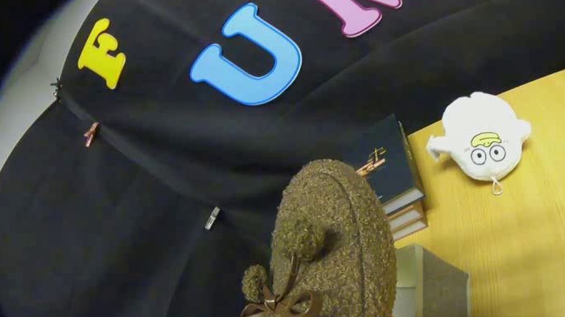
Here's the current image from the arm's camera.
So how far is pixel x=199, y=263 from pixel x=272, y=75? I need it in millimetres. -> 832 millimetres
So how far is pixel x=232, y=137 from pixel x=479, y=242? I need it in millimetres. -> 856 millimetres
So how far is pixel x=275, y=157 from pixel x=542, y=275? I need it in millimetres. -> 898 millimetres
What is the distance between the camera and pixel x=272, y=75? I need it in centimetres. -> 79.5 centimetres
